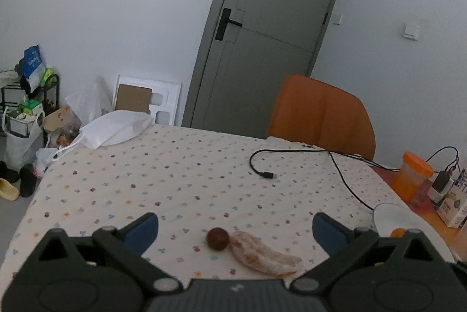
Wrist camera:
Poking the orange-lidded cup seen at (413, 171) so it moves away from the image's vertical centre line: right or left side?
left
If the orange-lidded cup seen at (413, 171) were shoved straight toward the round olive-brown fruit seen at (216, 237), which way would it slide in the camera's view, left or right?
left
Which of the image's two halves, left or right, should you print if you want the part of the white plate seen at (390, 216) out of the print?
left
